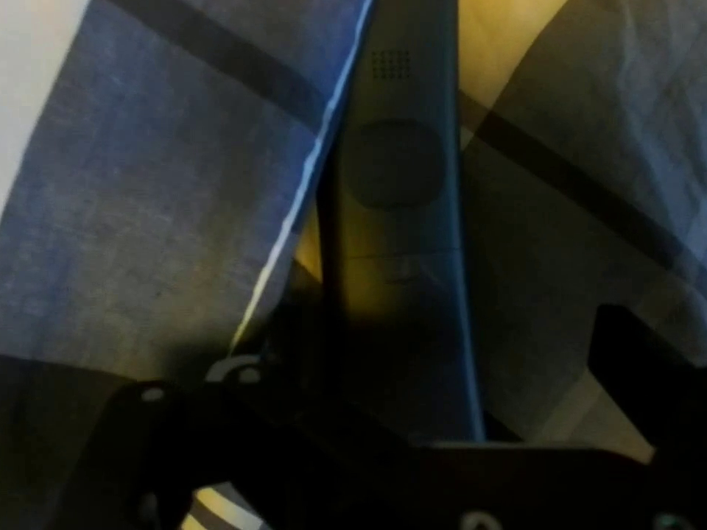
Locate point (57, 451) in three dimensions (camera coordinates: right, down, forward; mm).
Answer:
(-68, 43, 121)

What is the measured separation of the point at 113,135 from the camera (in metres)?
0.12

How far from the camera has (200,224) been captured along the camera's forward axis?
129 mm

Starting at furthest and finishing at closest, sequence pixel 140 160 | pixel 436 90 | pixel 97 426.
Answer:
pixel 436 90, pixel 140 160, pixel 97 426

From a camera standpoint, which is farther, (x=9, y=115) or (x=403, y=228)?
(x=403, y=228)

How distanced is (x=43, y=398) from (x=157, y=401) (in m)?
0.03

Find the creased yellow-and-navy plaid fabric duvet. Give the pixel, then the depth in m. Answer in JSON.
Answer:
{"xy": [146, 221], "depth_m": 0.123}

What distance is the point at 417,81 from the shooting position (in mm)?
163

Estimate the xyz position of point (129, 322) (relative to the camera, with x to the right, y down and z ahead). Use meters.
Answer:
(-0.052, 0.013, 0.125)

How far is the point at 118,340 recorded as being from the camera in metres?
0.12

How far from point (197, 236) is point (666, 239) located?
141 mm

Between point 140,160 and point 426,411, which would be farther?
point 426,411

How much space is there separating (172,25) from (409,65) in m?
0.07

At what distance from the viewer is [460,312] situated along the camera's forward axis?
0.565ft

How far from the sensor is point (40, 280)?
113 mm

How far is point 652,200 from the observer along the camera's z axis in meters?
0.17

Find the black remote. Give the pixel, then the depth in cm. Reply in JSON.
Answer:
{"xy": [400, 228], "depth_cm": 16.7}

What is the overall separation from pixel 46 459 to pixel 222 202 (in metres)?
0.07

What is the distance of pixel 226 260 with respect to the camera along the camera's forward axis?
13.5 cm
